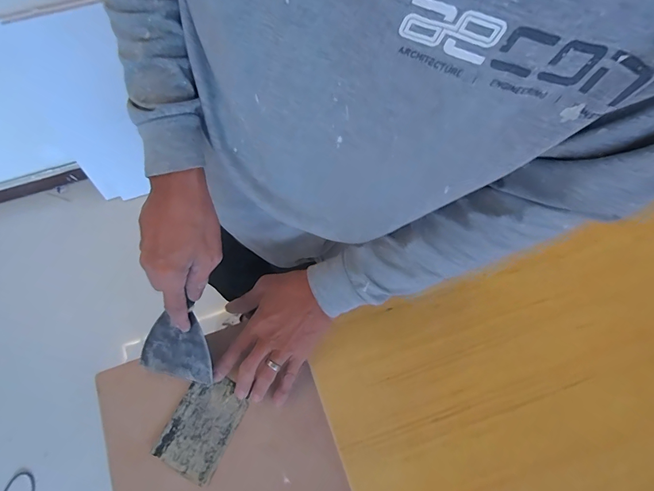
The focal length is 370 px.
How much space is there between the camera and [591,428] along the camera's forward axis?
1.508ft

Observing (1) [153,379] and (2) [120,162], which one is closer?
(1) [153,379]

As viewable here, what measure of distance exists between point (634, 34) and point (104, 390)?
56.2 centimetres

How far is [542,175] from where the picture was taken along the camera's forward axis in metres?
0.299

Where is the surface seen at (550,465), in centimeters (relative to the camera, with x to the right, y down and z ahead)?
(25.6, 25.5, 44.0)

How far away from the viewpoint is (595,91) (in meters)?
0.207

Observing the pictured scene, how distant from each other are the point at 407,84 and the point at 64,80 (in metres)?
1.298

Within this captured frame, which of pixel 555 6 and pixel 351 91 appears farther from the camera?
pixel 351 91

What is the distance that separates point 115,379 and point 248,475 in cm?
20.6

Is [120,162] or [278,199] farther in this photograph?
[120,162]

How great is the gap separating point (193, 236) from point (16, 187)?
59.41 inches

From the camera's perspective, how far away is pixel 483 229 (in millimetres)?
347

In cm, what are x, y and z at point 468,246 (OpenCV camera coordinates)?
(13.1, 0.1, 35.8)

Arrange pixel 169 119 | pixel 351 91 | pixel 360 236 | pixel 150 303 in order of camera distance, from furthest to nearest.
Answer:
pixel 150 303, pixel 360 236, pixel 169 119, pixel 351 91

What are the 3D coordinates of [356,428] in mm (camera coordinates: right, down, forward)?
(33, 218, 436)

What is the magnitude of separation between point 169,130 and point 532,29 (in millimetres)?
282

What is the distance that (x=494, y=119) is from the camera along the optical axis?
236 millimetres

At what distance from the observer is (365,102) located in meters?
0.253

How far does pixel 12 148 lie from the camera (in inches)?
46.75

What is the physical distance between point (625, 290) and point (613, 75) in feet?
1.510

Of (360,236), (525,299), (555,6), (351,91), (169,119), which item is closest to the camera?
(555,6)

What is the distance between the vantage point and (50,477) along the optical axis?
1.094 m

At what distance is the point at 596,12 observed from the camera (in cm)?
17.4
